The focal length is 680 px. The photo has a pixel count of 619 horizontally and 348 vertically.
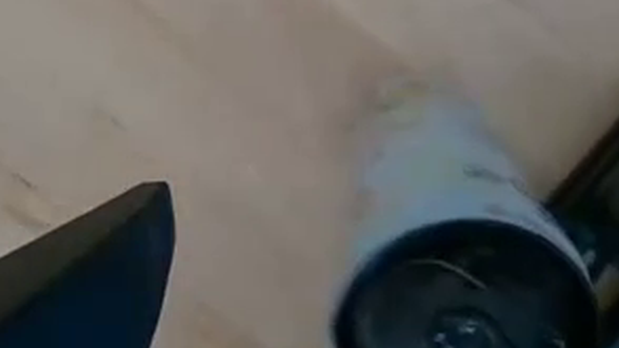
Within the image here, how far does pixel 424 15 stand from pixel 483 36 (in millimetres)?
25

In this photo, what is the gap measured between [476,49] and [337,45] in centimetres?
5.7

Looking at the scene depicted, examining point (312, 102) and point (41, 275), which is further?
point (312, 102)

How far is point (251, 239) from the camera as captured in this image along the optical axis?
30.7 centimetres

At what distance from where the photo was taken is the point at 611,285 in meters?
0.27

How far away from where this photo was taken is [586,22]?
26.0cm

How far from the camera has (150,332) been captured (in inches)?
4.02

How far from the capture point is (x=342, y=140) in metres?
0.29

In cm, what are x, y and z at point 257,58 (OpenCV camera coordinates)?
(-2.1, -4.8, 28.3)

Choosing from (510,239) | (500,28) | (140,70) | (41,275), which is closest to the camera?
(41,275)

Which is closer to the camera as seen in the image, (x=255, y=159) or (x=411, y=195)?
(x=411, y=195)

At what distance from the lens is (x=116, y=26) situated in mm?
287

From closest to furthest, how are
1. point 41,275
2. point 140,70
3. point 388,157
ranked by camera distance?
point 41,275, point 388,157, point 140,70

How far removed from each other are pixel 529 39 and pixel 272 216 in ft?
0.43

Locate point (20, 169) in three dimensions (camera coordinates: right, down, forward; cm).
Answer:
(-12.6, -0.3, 31.2)

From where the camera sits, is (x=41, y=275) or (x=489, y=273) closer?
(x=41, y=275)

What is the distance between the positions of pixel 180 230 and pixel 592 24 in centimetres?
19.5

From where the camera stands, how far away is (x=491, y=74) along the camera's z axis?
27.2 centimetres

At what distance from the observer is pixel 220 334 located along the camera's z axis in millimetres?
323

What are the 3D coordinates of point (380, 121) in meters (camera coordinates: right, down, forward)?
(0.025, -0.019, 0.242)

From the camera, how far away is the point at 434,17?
0.27m

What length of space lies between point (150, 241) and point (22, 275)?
23 millimetres

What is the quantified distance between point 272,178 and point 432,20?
0.10 meters
